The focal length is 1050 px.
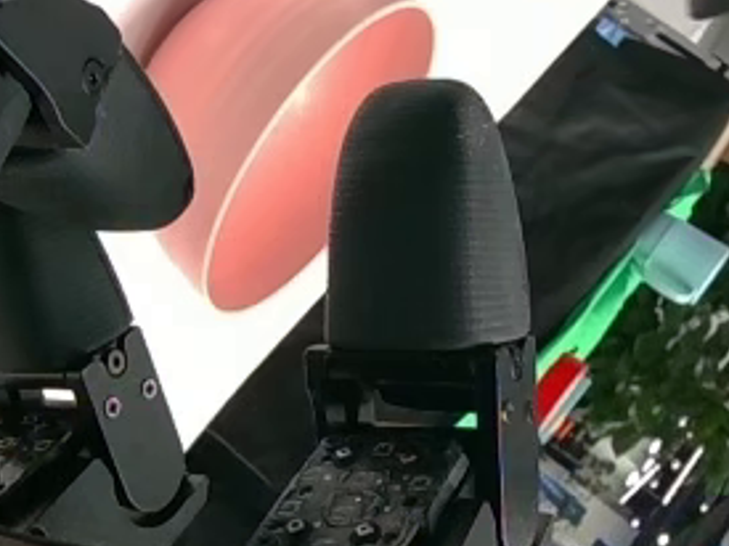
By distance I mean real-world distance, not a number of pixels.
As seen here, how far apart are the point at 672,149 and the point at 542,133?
146 mm

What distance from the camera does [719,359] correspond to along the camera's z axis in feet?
12.14

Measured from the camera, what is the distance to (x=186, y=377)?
1.825 ft

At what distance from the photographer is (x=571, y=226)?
1069 mm

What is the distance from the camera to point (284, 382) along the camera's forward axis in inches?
36.53

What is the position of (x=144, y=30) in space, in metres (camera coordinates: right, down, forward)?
(-0.067, -0.073, 0.331)

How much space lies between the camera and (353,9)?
0.32 m

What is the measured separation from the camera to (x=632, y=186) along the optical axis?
1.10 meters

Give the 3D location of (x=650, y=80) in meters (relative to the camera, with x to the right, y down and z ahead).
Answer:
(0.313, -0.208, 1.154)

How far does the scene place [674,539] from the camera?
4931 mm

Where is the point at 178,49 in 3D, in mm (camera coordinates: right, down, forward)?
(-55, -67, 325)

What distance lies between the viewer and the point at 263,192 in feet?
1.31

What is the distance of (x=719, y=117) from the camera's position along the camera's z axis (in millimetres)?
1152
